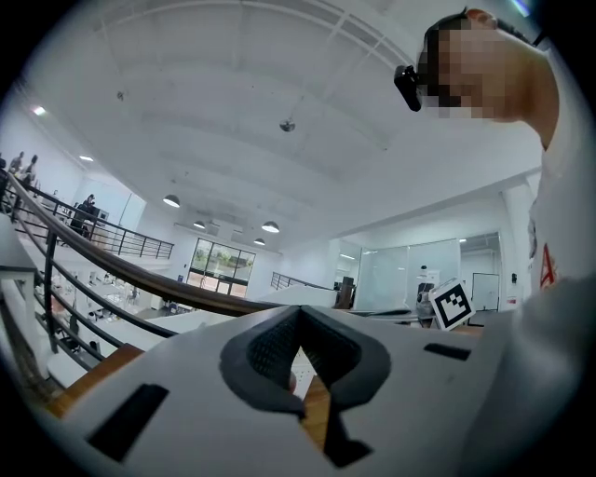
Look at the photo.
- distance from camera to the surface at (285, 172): 355 cm
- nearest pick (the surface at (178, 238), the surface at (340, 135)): The surface at (340, 135)
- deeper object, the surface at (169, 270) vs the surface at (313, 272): The surface at (169, 270)
